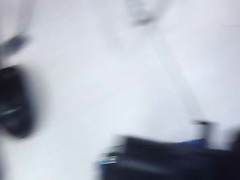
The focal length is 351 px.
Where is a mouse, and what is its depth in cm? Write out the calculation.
Location: (12, 100)
Opposite edges: (0, 69), (21, 138)
Size in the image = √((21 − 0)² + (138 − 69)²) = 72 px
True size ≈ 10.6 cm
Depth = focal length × true size / size in the image = 351 × 10.6 / 72 = 51.7 cm
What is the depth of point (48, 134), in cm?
48.8
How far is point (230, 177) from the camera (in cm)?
21.7
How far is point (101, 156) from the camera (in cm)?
47.0
